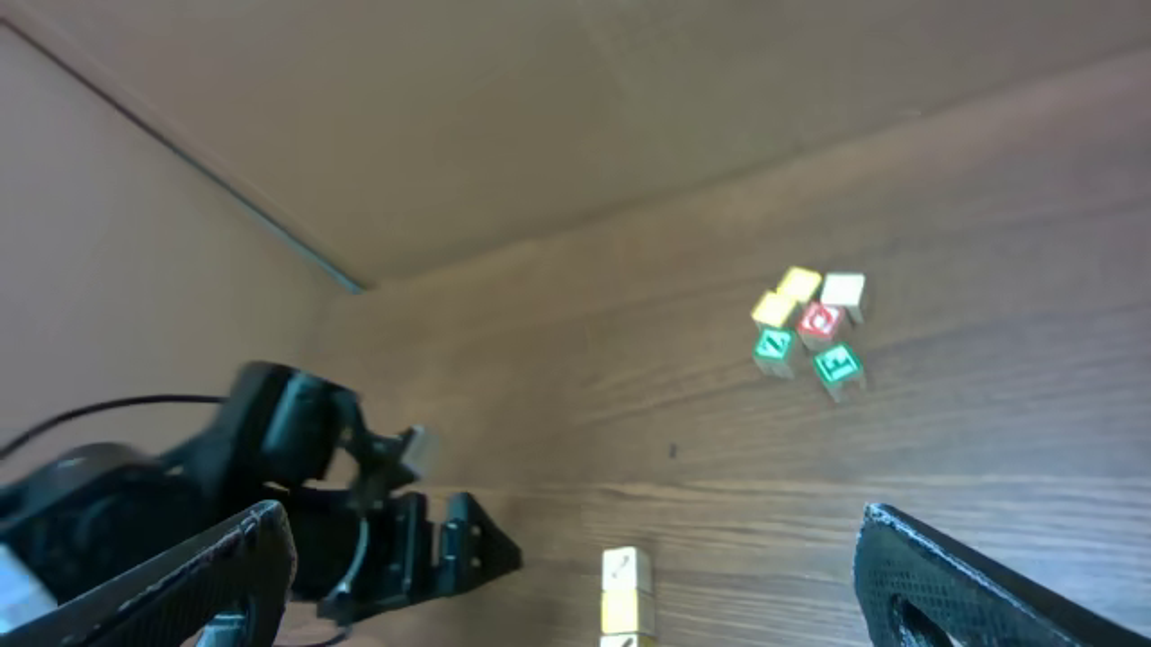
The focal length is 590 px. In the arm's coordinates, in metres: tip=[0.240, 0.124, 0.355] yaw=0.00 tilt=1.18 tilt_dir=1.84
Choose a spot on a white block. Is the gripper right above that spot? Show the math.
White block: at (624, 559)
Going straight down, the gripper lands: below the image
Error right in the image ≈ -0.169 m
Error up in the image ≈ 0.108 m
Image right, in the arm's axes = (cos(yaw), sin(yaw)) = (cos(0.00), sin(0.00)) = (1.000, 0.000)
Image up, in the arm's axes = (-sin(yaw), cos(yaw)) = (0.000, 1.000)
Move = error right × image right + error up × image up = -0.169 × (1.000, 0.000) + 0.108 × (0.000, 1.000) = (-0.169, 0.108) m
Target = tip + move = (0.240, 0.124) + (-0.169, 0.108) = (0.071, 0.232) m
Distance to move = √((-0.169)² + 0.108²) = 0.201 m
Lined up (within 0.02 m)? 0.201 ≥ 0.02, so no
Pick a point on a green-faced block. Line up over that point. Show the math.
Green-faced block: at (777, 344)
Going straight down, the gripper lands: below the image
Error right in the image ≈ -0.016 m
Error up in the image ≈ 0.258 m
Image right, in the arm's axes = (cos(yaw), sin(yaw)) = (cos(0.00), sin(0.00)) = (1.000, 0.000)
Image up, in the arm's axes = (-sin(yaw), cos(yaw)) = (0.000, 1.000)
Move = error right × image right + error up × image up = -0.016 × (1.000, 0.000) + 0.258 × (0.000, 1.000) = (-0.016, 0.258) m
Target = tip + move = (0.240, 0.124) + (-0.016, 0.258) = (0.224, 0.382) m
Distance to move = √((-0.016)² + 0.258²) = 0.258 m
Lined up already (within 0.02 m)? 0.258 ≥ 0.02, so no
